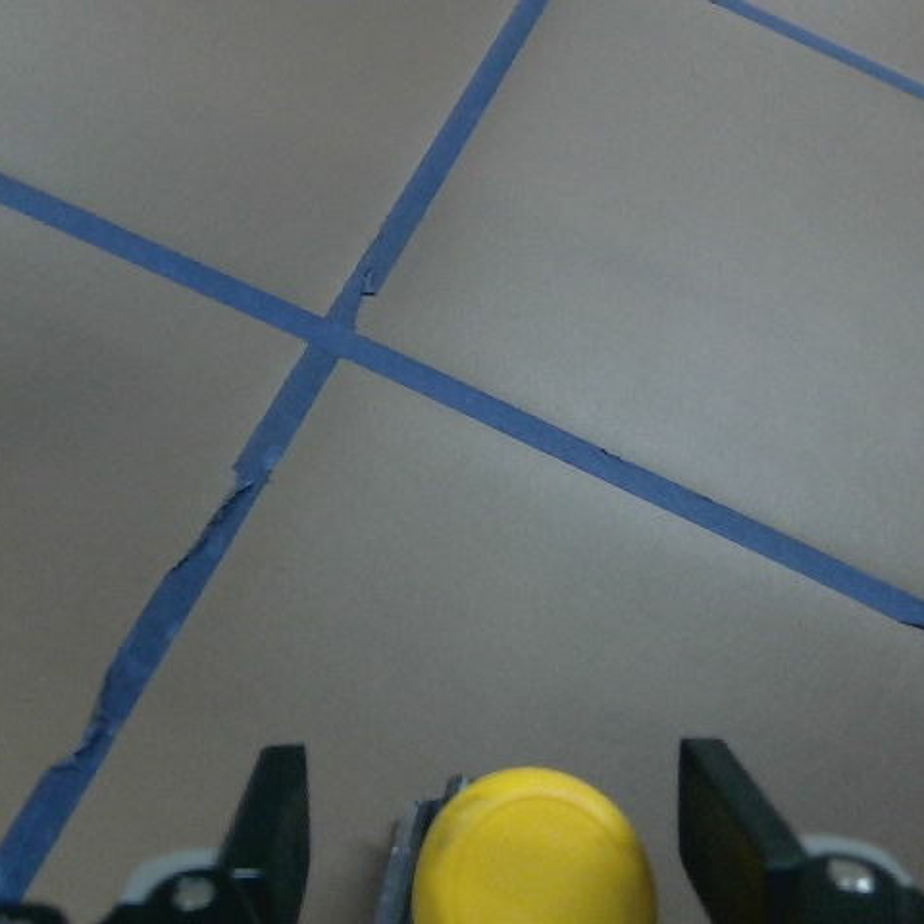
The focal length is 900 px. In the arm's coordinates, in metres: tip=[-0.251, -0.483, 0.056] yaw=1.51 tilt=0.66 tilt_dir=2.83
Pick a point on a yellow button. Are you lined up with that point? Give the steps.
Yellow button: at (534, 847)
Spot straight below the gripper: (489, 784)
Offset right in the picture ≈ 0.001 m
Offset up in the picture ≈ -0.013 m
Picture right, in the arm's axes = (cos(yaw), sin(yaw)) = (cos(1.51), sin(1.51)) = (0.061, 0.998)
Picture up, in the arm's axes = (-sin(yaw), cos(yaw)) = (-0.998, 0.061)
Move = offset right · picture right + offset up · picture up = 0.001 · (0.061, 0.998) + (-0.013) · (-0.998, 0.061) = (0.013, 0.000) m
New position = tip + move = (-0.251, -0.483) + (0.013, 0.000) = (-0.238, -0.483) m
Distance to move = √(0.013² + 0.000²) = 0.013 m
Lined up (within 0.02 m)? 0.013 < 0.02, so yes
